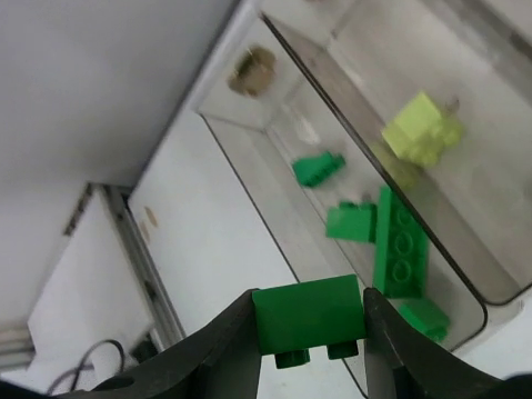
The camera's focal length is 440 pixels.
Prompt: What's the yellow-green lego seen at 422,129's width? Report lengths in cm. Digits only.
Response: 3.3

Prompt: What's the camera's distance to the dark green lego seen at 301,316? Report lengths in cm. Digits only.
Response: 12.7

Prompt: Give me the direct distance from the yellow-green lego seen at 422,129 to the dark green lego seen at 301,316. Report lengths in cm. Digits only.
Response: 14.1

